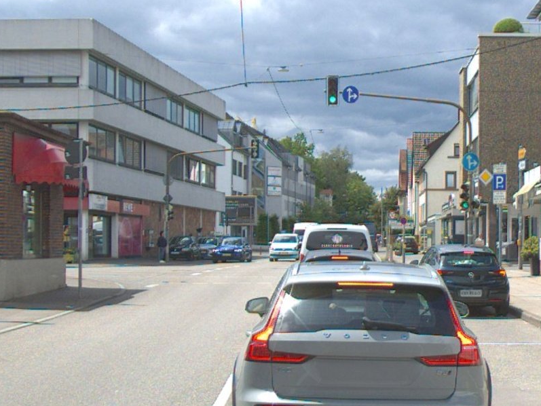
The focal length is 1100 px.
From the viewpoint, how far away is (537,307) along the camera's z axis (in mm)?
23295

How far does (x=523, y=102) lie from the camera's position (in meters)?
54.2

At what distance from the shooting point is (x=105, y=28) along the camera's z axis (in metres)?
61.7

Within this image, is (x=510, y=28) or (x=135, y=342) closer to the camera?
(x=135, y=342)

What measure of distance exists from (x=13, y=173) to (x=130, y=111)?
3958 cm

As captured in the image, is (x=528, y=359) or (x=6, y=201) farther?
(x=6, y=201)

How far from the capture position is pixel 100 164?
60.9 meters

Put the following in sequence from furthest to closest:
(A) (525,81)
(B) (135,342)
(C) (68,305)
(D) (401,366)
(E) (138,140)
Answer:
(E) (138,140) → (A) (525,81) → (C) (68,305) → (B) (135,342) → (D) (401,366)

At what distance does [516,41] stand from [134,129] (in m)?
24.1

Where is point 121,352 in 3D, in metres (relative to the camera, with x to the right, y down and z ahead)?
(-2.21, 2.13, 16.54)

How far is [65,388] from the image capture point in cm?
1263

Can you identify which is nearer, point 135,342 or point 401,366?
point 401,366

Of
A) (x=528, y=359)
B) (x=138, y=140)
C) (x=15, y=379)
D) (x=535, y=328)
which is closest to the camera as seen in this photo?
(x=15, y=379)

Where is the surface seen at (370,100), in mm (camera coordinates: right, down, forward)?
(3458, -3377, 37775)

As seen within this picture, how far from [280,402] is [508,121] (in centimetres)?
4821

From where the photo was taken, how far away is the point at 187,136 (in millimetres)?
79669

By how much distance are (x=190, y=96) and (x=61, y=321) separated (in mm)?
58595

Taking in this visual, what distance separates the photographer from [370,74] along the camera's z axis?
37916 millimetres

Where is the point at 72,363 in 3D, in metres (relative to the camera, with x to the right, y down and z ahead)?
(-2.68, 2.08, 15.13)

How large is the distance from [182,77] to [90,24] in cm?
1856

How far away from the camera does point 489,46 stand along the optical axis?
54407mm

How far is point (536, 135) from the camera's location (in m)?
54.1

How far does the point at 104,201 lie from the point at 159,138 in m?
11.2
